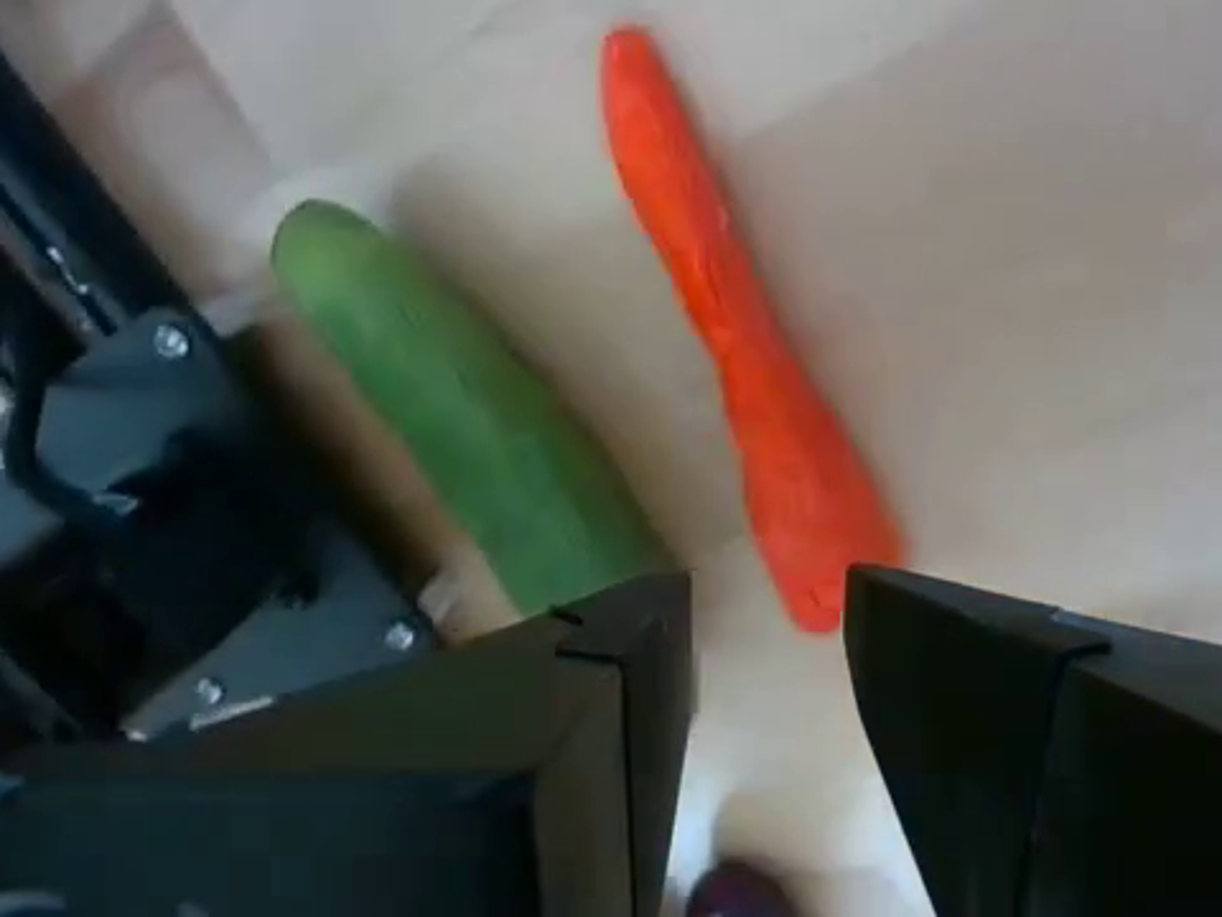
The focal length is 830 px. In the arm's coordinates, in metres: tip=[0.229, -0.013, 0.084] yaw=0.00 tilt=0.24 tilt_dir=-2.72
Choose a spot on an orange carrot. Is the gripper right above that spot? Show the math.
Orange carrot: pixel (739, 383)
Going straight down, the gripper lands at: (818, 369)
Gap right in the picture ≈ -0.018 m
Gap up in the picture ≈ -0.002 m
Picture right, in the arm's axes = (cos(yaw), sin(yaw)) = (cos(0.00), sin(0.00)) = (1.000, 0.000)
Picture up, in the arm's axes = (-sin(yaw), cos(yaw)) = (0.000, 1.000)
Move = gap right × picture right + gap up × picture up = -0.018 × (1.000, 0.000) + (-0.002) × (0.000, 1.000) = (-0.018, -0.002) m
Target = tip + move = (0.229, -0.013) + (-0.018, -0.002) = (0.211, -0.015) m
Distance to move = √((-0.018)² + (-0.002)²) = 0.018 m
Lined up (within 0.02 m)? 0.018 < 0.02, so yes
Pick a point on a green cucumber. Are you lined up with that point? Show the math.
Green cucumber: pixel (462, 419)
Going straight down, the gripper lands at: (818, 369)
Gap right in the picture ≈ -0.085 m
Gap up in the picture ≈ -0.012 m
Picture right, in the arm's axes = (cos(yaw), sin(yaw)) = (cos(0.00), sin(0.00)) = (1.000, 0.000)
Picture up, in the arm's axes = (-sin(yaw), cos(yaw)) = (0.000, 1.000)
Move = gap right × picture right + gap up × picture up = -0.085 × (1.000, 0.000) + (-0.012) × (0.000, 1.000) = (-0.085, -0.012) m
Target = tip + move = (0.229, -0.013) + (-0.085, -0.012) = (0.144, -0.025) m
Distance to move = √((-0.085)² + (-0.012)²) = 0.086 m
Lined up (within 0.02 m)? 0.086 ≥ 0.02, so no
